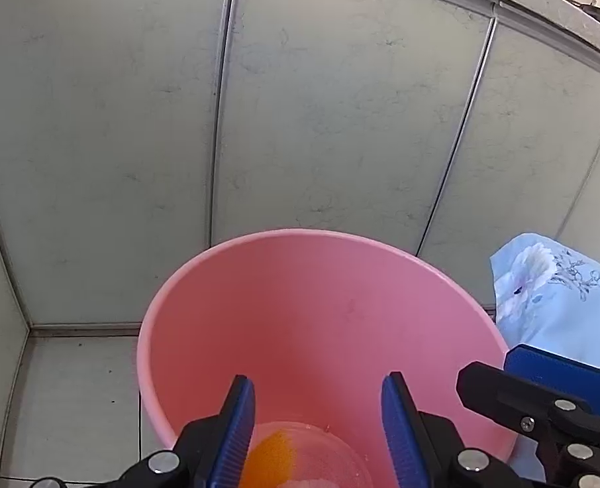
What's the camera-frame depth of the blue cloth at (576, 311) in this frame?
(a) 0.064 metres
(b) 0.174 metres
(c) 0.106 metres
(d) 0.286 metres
(d) 0.286 metres

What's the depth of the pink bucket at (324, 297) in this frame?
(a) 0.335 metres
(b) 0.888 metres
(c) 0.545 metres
(a) 0.335 metres

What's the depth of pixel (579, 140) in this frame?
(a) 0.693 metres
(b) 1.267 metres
(a) 0.693 metres

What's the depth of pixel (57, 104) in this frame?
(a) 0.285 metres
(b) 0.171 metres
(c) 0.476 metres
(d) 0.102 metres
(c) 0.476 metres

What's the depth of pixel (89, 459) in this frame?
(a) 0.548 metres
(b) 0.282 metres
(a) 0.548 metres

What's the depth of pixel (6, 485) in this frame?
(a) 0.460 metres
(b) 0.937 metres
(a) 0.460 metres

